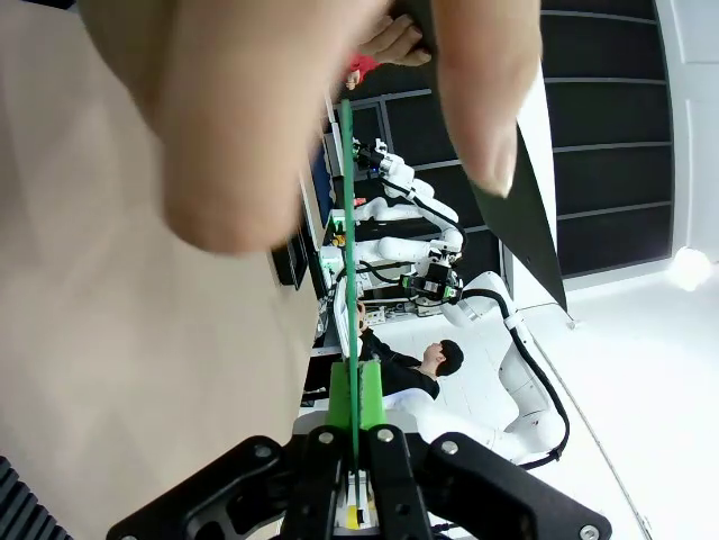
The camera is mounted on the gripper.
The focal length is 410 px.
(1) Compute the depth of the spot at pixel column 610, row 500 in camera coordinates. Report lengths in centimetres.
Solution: About 229.8 centimetres from the camera.
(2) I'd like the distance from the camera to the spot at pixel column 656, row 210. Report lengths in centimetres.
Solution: It's about 470.6 centimetres away.
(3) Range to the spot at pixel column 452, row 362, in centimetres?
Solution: Close to 271.6 centimetres.
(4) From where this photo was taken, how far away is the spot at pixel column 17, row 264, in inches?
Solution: Maybe 6.5 inches.
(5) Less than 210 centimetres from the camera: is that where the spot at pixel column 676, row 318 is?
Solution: no
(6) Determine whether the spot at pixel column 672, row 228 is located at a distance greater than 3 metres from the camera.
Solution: yes
